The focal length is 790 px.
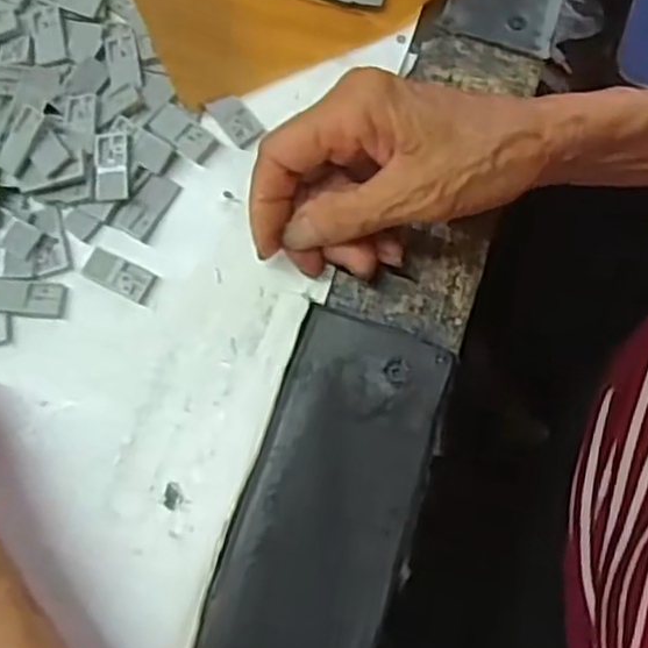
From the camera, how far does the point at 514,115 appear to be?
0.275 meters

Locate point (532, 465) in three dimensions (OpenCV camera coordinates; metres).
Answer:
(0.116, 0.076, 0.455)

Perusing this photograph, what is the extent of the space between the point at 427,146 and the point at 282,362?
3.89 inches

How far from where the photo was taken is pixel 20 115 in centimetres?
31.6

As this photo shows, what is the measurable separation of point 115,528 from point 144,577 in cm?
2.0

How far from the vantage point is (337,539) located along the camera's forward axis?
289 millimetres

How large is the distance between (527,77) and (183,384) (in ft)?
0.651

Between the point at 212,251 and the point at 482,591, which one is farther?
the point at 482,591

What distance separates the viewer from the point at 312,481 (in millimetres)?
294

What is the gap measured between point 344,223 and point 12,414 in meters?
0.147

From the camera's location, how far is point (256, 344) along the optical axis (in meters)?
0.316

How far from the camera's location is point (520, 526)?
0.441 metres

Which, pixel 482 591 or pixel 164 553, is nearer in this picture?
pixel 164 553

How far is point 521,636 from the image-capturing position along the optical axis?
415 millimetres

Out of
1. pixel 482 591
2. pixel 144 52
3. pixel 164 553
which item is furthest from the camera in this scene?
pixel 482 591

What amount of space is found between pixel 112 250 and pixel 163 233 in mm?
22

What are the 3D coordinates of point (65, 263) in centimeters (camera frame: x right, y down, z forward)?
(-10.5, -2.6, 32.4)

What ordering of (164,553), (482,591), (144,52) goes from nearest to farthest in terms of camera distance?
(164,553)
(144,52)
(482,591)

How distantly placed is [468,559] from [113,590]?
0.206 meters

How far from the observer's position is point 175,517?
0.997 feet

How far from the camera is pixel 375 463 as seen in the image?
0.294 m

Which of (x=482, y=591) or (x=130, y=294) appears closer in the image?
(x=130, y=294)

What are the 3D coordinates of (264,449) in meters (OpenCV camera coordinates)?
(-0.021, 0.043, 0.298)
